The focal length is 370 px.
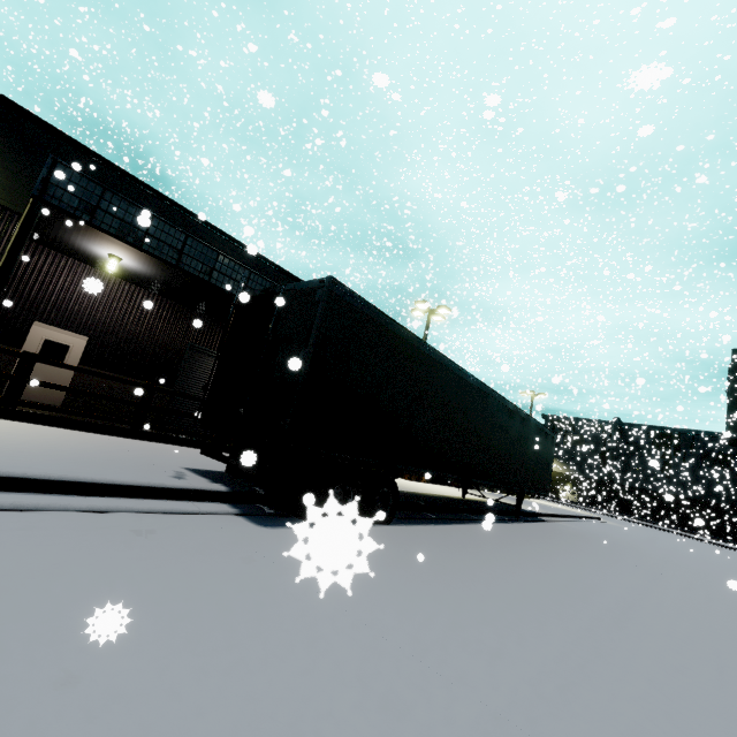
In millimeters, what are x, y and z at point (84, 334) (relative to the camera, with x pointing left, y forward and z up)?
(9900, 12852, 1185)

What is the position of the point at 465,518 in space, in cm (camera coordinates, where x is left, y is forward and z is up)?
(-285, 1080, -440)

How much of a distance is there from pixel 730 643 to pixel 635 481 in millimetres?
72546

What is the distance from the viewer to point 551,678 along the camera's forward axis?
281cm

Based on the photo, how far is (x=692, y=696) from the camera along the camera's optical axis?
306cm

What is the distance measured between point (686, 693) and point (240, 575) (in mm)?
3963

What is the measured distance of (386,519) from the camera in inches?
287

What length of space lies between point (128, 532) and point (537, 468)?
48.3 feet

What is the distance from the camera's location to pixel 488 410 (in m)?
11.0

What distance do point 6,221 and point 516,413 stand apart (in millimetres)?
16173

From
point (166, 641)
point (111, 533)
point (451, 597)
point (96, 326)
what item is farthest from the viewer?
point (96, 326)

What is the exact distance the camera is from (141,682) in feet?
6.06

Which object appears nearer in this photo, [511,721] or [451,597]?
[511,721]

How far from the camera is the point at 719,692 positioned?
3.24 meters

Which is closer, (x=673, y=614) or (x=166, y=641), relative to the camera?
(x=166, y=641)

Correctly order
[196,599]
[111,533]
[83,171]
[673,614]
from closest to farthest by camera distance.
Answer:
1. [196,599]
2. [111,533]
3. [673,614]
4. [83,171]

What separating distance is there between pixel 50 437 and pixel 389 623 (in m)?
7.30

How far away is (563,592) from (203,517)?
5.23 m

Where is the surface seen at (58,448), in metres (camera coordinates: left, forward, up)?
(5.05, 6.00, -1.30)

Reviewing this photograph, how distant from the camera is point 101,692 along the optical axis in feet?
5.70

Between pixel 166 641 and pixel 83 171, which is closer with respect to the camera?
pixel 166 641

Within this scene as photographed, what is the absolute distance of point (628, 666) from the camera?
11.0ft

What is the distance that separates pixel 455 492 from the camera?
58.9ft
